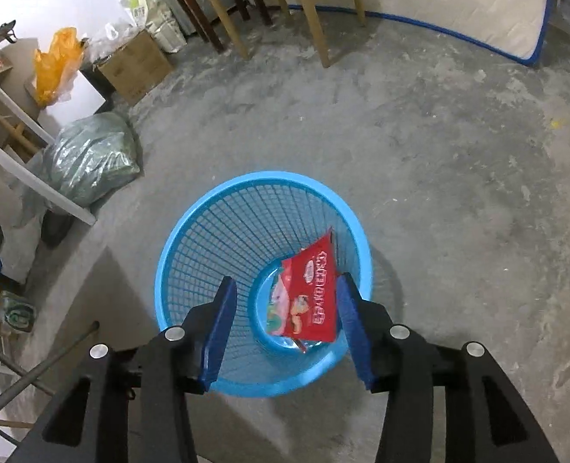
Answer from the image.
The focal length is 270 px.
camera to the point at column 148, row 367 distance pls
2.4 in

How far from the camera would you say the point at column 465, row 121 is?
19.3 in

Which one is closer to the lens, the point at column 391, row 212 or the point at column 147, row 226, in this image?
the point at column 391, row 212

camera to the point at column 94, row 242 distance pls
28.7 in

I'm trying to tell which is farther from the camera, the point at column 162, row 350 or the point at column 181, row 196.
the point at column 181, row 196

